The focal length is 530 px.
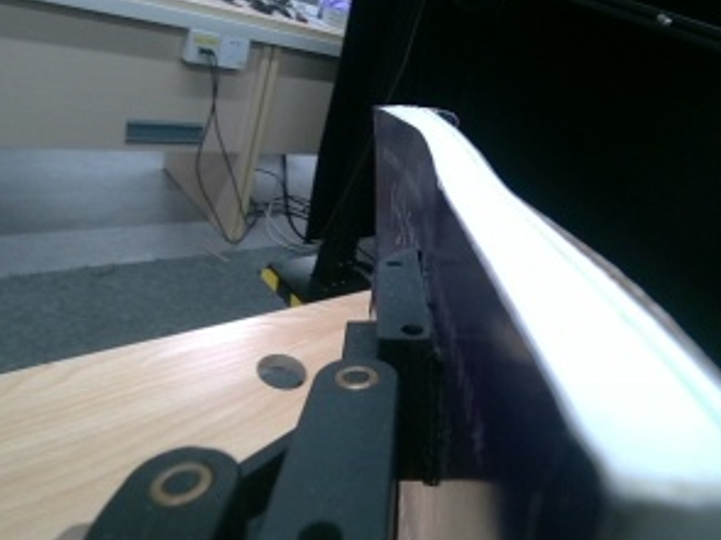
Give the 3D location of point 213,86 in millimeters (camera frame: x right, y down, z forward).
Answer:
(-414, -521, 1519)

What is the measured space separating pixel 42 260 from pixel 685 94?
5.457 ft

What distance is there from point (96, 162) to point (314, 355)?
1.883m

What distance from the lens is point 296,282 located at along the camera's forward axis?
5.725 ft

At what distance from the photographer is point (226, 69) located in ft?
4.968

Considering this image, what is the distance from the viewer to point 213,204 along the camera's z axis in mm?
1843

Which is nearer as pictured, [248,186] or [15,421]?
[15,421]

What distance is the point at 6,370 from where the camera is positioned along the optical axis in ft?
3.932

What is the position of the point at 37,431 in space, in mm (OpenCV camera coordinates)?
(-239, 120, 406)

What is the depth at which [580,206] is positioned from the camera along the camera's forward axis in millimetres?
1254

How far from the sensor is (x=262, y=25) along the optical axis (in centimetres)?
149.6

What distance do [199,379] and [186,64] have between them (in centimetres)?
119.8

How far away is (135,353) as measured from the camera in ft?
1.631

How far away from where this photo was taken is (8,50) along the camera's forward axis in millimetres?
1198

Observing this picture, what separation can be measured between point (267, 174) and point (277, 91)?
63.4 centimetres

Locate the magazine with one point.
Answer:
[556, 338]

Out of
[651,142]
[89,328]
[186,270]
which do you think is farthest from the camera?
[186,270]

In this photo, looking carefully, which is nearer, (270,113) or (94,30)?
(94,30)
